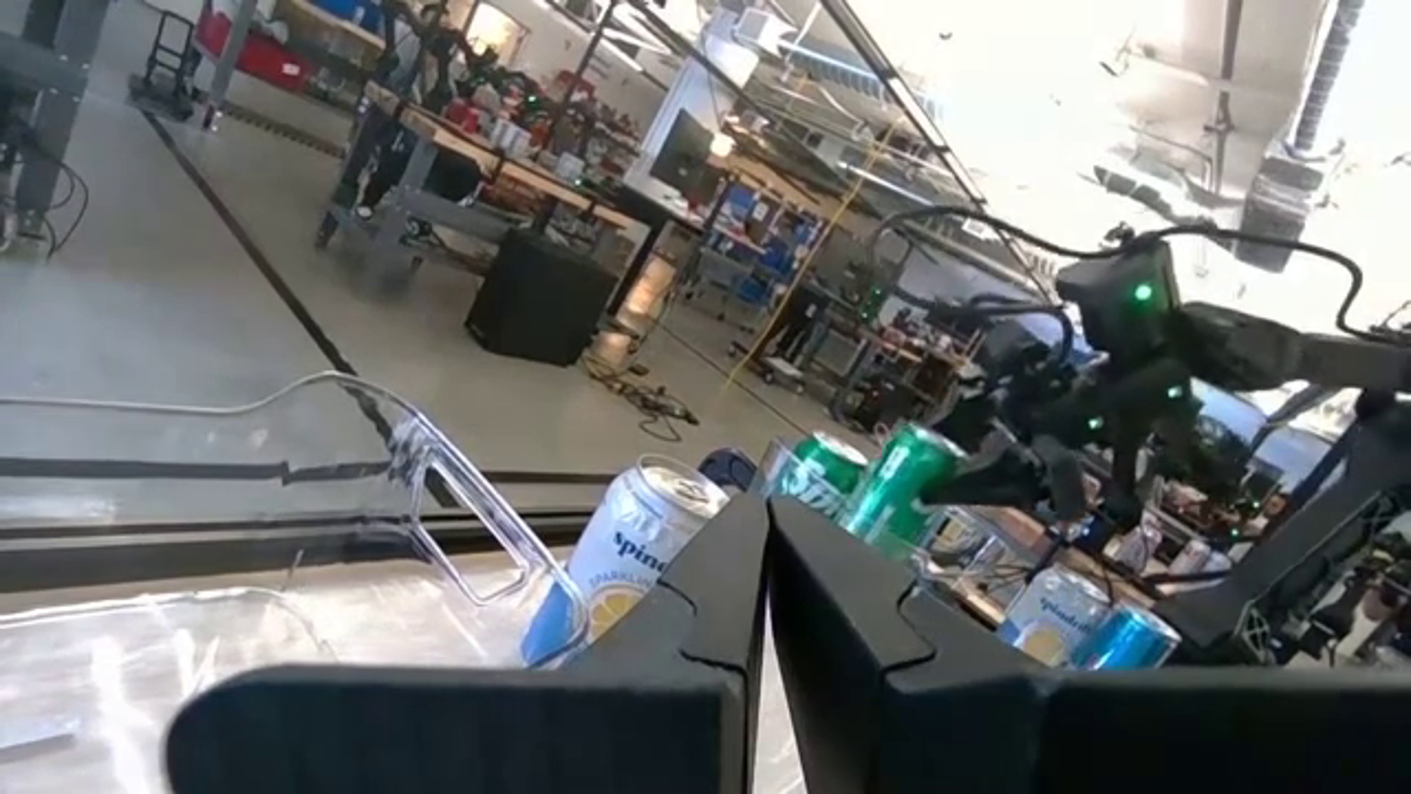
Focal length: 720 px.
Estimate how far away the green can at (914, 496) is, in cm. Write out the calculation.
Actual span ≈ 6.5 cm
Edge pixels: (871, 467), (942, 515)
Span in pixels = sqrt((942 - 871)^2 + (515 - 467)^2) = 86 px
Depth = focal length * actual span / span in pixels = 720 * 6.5 / 86 = 54.4 cm
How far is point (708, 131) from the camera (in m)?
4.431
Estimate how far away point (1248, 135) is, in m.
3.388
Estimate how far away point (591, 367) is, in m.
4.038
